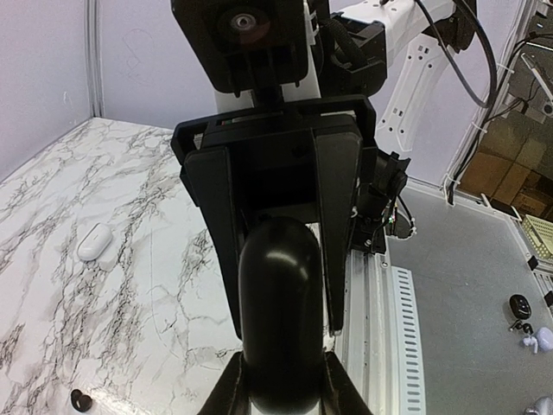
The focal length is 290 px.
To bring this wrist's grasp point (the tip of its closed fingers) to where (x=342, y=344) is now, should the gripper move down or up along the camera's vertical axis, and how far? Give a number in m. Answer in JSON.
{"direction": "down", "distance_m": 0.111}

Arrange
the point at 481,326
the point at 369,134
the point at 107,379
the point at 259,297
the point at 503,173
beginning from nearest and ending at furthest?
the point at 259,297 → the point at 369,134 → the point at 107,379 → the point at 481,326 → the point at 503,173

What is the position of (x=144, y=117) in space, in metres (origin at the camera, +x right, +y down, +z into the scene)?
(-0.387, -0.271, 0.731)

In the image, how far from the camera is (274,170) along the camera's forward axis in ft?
0.461

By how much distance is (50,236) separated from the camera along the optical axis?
1.189ft

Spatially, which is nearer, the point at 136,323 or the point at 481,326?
the point at 136,323

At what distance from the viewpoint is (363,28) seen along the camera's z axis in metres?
0.199

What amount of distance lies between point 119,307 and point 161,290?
2.36 inches

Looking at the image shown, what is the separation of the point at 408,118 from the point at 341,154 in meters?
0.347

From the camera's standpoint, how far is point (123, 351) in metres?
0.272

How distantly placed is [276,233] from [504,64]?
702mm

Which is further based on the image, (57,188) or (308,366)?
(57,188)

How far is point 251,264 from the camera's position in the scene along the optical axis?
0.075m

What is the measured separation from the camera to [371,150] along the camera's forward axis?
0.124 metres

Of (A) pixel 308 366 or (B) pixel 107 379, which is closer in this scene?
(A) pixel 308 366

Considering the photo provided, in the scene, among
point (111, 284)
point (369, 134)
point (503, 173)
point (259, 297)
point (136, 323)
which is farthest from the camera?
point (503, 173)

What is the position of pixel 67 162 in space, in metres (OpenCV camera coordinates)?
(-0.464, -0.109, 0.509)

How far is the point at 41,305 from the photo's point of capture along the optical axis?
0.912 feet

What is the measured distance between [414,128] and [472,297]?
1.007ft

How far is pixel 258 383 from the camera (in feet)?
0.254

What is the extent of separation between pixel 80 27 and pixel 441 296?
101.8 centimetres

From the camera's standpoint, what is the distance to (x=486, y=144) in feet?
6.670

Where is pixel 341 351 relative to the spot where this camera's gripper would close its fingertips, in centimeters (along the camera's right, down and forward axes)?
(7.3, 11.6, 23.4)

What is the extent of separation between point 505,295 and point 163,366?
58.7cm

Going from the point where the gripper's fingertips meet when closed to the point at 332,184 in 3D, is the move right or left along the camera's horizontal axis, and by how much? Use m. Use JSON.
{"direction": "right", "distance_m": 0.019}

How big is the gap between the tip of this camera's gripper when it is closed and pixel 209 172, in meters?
0.079

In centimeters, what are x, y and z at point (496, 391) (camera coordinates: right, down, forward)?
(31.0, 25.7, 28.8)
